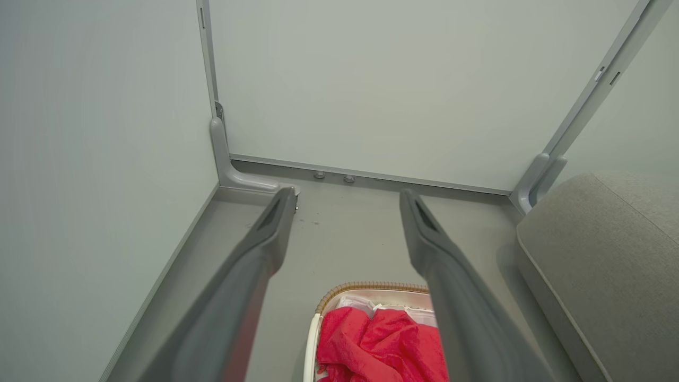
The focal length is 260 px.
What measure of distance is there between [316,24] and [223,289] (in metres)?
0.623

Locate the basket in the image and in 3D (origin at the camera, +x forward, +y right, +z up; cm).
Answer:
(372, 288), at (42.9, 5.5, -17.7)

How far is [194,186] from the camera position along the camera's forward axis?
21.03 inches

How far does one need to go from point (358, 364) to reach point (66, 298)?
33.9 cm

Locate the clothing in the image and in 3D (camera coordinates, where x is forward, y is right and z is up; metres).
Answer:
(372, 340), at (0.372, 0.048, -0.231)

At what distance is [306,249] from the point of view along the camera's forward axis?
0.642 metres

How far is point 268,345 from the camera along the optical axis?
1.519ft

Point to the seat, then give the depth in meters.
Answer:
(600, 250), 0.436 meters

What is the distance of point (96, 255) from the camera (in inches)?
11.69

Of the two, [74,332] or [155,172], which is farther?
[155,172]

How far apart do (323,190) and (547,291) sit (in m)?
0.608

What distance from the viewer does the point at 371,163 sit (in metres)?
0.787

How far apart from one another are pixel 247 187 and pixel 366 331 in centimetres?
44.7

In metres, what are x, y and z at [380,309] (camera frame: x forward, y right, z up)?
(0.416, 0.068, -0.206)

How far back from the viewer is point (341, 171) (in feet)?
2.633

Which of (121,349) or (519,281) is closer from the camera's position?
(121,349)

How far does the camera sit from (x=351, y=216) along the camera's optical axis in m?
0.756

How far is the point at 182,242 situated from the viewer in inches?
19.95

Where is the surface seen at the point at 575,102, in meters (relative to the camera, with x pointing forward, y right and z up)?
(0.675, 0.642, 0.217)

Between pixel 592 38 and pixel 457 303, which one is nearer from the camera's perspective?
pixel 457 303
